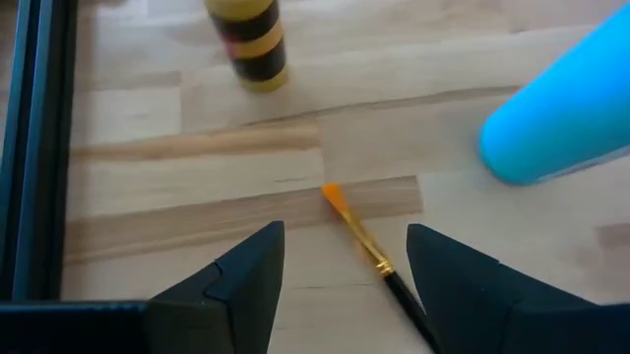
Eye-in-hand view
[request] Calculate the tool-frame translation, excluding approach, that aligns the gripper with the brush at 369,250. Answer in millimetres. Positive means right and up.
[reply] [18, -40]
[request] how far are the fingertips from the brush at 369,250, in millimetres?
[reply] 70
